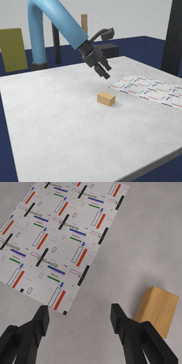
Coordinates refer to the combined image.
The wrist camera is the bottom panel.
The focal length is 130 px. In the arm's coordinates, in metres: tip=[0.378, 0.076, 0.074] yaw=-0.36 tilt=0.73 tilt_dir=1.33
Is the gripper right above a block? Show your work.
Block: at (157, 309)
Where the gripper would land, going straight down: (84, 313)
Error right in the picture: about 0.097 m
Error up in the picture: about 0.002 m
Picture right, in the arm's axes = (cos(yaw), sin(yaw)) = (cos(-0.36), sin(-0.36)) = (0.936, -0.352)
Picture up, in the arm's axes = (-sin(yaw), cos(yaw)) = (0.352, 0.936)
Move = error right * picture right + error up * picture up = 0.097 * (0.936, -0.352) + 0.002 * (0.352, 0.936) = (0.091, -0.032) m
New position = tip + move = (0.378, 0.076) + (0.091, -0.032) = (0.469, 0.044) m
Length of the move = sqrt(0.091^2 + (-0.032)^2) = 0.096 m
Lined up (within 0.02 m)? 0.096 >= 0.02, so no
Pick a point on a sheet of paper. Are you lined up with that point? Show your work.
Sheet of paper: at (52, 239)
Where the gripper would land, going straight down: (84, 313)
Error right in the picture: about -0.059 m
Error up in the picture: about 0.140 m
Picture right, in the arm's axes = (cos(yaw), sin(yaw)) = (cos(-0.36), sin(-0.36)) = (0.936, -0.352)
Picture up, in the arm's axes = (-sin(yaw), cos(yaw)) = (0.352, 0.936)
Move = error right * picture right + error up * picture up = -0.059 * (0.936, -0.352) + 0.140 * (0.352, 0.936) = (-0.006, 0.152) m
New position = tip + move = (0.378, 0.076) + (-0.006, 0.152) = (0.372, 0.228) m
Length of the move = sqrt((-0.006)^2 + 0.152^2) = 0.152 m
Lined up (within 0.02 m)? 0.152 >= 0.02, so no
